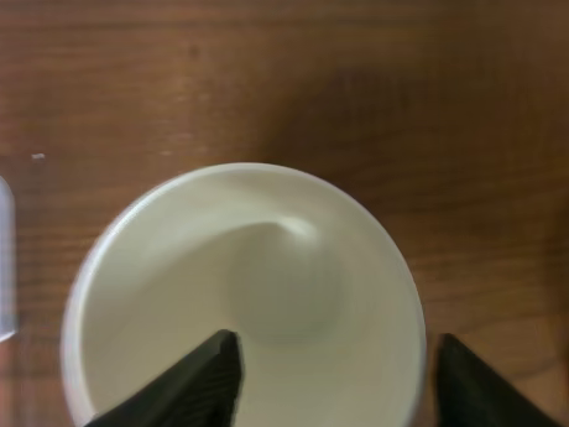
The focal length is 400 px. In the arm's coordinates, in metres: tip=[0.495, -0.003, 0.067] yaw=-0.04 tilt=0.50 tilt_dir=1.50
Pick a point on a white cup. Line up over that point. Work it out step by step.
White cup: pixel (246, 251)
Spot straight below the gripper: (330, 314)
Error right in the picture ≈ -0.034 m
Error up in the picture ≈ 0.026 m
Picture right, in the arm's axes = (cos(yaw), sin(yaw)) = (cos(-0.04), sin(-0.04)) = (0.999, -0.040)
Picture up, in the arm's axes = (-sin(yaw), cos(yaw)) = (0.040, 0.999)
Move = error right · picture right + error up · picture up = -0.034 · (0.999, -0.040) + 0.026 · (0.040, 0.999) = (-0.033, 0.027) m
Target = tip + move = (0.495, -0.003) + (-0.033, 0.027) = (0.462, 0.024) m
Distance to move = √((-0.033)² + 0.027²) = 0.043 m
Lined up already (within 0.02 m)? 0.043 ≥ 0.02, so no
